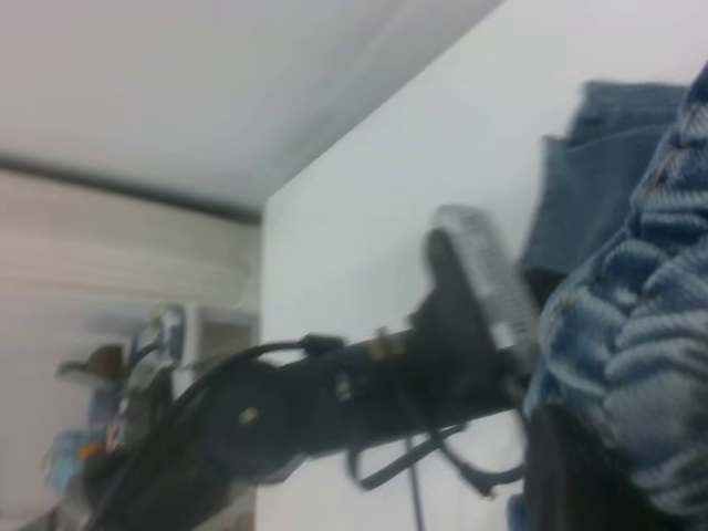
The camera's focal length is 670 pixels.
Operator: Need to know the nearer one: the surface at 393,172 or the surface at 128,245.
Robot: Pretty sure it's the surface at 393,172.
Operator: Along the viewing direction, how far away is the surface at 426,479?
Robot: Roughly 581 millimetres.
Operator: Estimate the distance that separates the surface at 393,172 and the surface at 200,264.
Robot: approx 537 millimetres
Operator: The surface at 329,37 or the surface at 200,264, farther from camera?
Robot: The surface at 200,264 sits farther back.
Operator: Camera distance of the surface at 445,91?
Robot: Somewhere near 606 millimetres.
Operator: What's the z-distance of the surface at 54,261 from the camera?
Robot: The surface at 54,261 sits about 1020 millimetres away.
